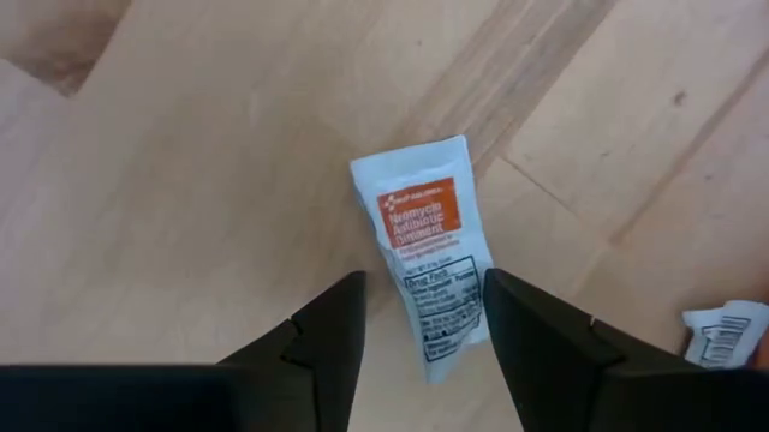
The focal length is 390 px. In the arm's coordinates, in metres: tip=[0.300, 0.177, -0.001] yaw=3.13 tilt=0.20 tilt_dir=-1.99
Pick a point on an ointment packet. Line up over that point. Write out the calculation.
Ointment packet: at (427, 245)
Spot straight below the gripper: (423, 282)
Offset right in the picture ~ 0.001 m
Offset up in the picture ~ 0.011 m
Picture right, in the arm's axes = (cos(yaw), sin(yaw)) = (cos(3.13), sin(3.13)) = (-1.000, 0.012)
Picture up, in the arm's axes = (-sin(yaw), cos(yaw)) = (-0.012, -1.000)
Move = offset right * picture right + offset up * picture up = 0.001 * (-1.000, 0.012) + 0.011 * (-0.012, -1.000) = (-0.001, -0.011) m
Goal = tip + move = (0.300, 0.177) + (-0.001, -0.011) = (0.299, 0.166) m
Distance to move = sqrt((-0.001)**2 + (-0.011)**2) = 0.011 m
Lined up before moving (within 0.02 m)? 0.011 < 0.02, so yes
